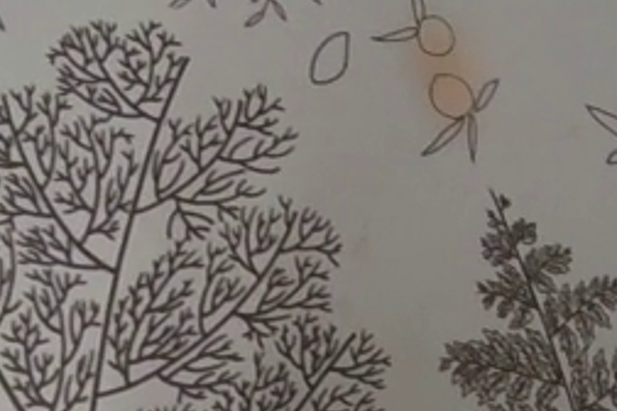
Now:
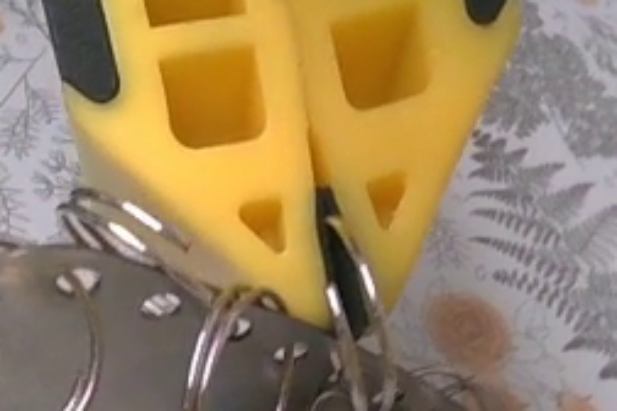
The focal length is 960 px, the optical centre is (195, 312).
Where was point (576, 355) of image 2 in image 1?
out of view
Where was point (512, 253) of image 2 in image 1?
out of view
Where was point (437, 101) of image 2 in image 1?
moved
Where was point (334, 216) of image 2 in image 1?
moved
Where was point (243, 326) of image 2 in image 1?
moved
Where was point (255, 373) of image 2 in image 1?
moved
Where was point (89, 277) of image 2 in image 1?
moved
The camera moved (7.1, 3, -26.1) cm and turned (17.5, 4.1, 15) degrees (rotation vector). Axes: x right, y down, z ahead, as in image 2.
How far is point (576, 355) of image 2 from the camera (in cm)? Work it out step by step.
In image 1: out of view, so can't triangulate
Depth by eye ≈ 42.0 cm
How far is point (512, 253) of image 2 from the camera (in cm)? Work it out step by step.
In image 1: out of view, so can't triangulate
Depth by eye ≈ 45.1 cm
